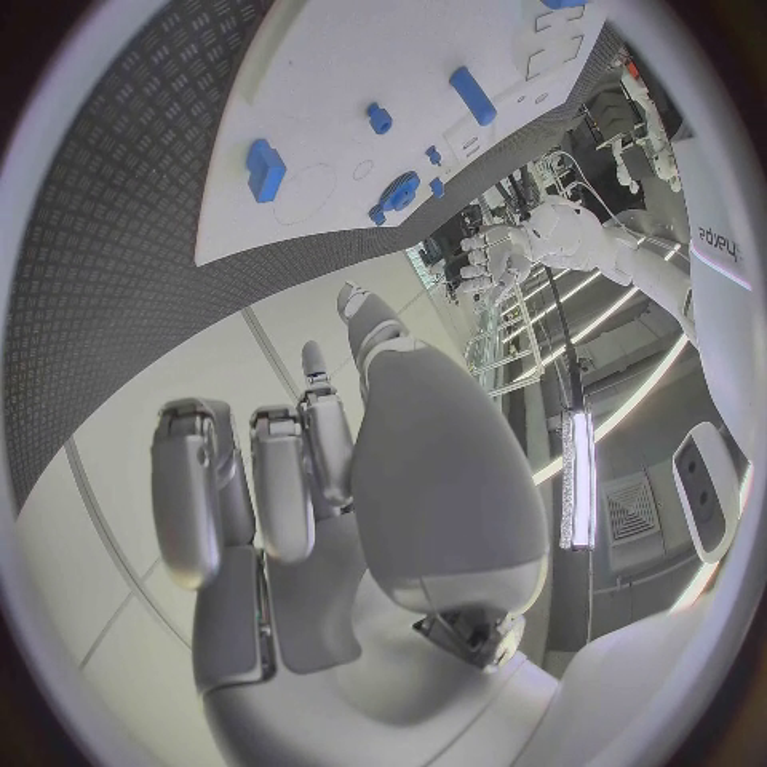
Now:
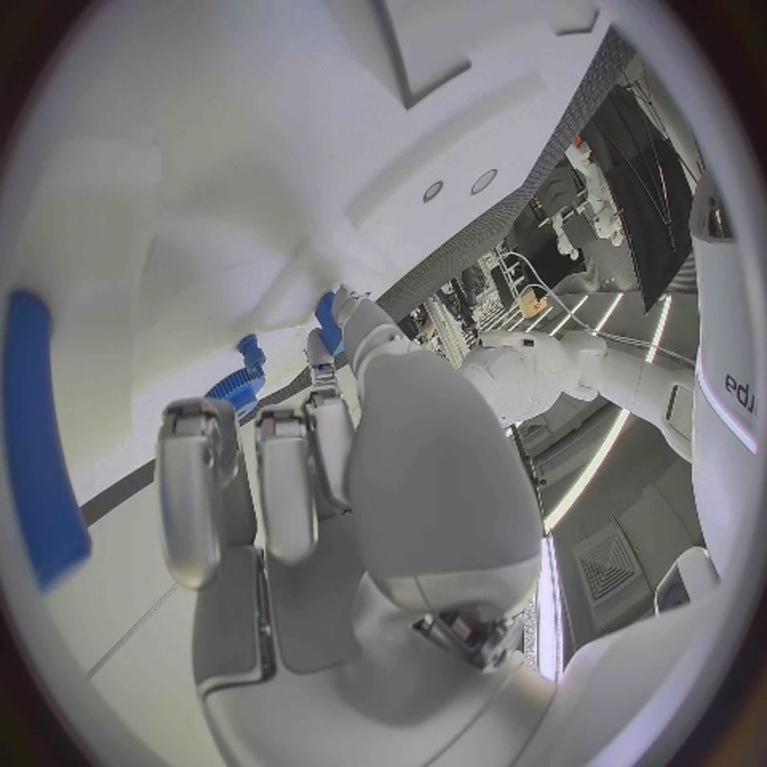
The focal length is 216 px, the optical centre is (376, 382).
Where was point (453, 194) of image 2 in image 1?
[527, 102]
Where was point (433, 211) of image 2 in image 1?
[517, 109]
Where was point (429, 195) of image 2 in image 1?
[517, 101]
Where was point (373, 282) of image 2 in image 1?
[481, 142]
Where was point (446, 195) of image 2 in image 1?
[524, 103]
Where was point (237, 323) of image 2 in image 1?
[441, 132]
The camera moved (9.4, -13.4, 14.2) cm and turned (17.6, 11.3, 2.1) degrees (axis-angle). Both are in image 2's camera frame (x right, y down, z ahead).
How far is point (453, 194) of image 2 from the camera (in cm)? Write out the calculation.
Match in image 1: (527, 102)
Lens distortion: too large to triangulate
Depth ≈ 11.1 cm
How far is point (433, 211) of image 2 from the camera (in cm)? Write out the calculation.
Match in image 1: (517, 109)
Lens distortion: too large to triangulate
Depth ≈ 12.1 cm
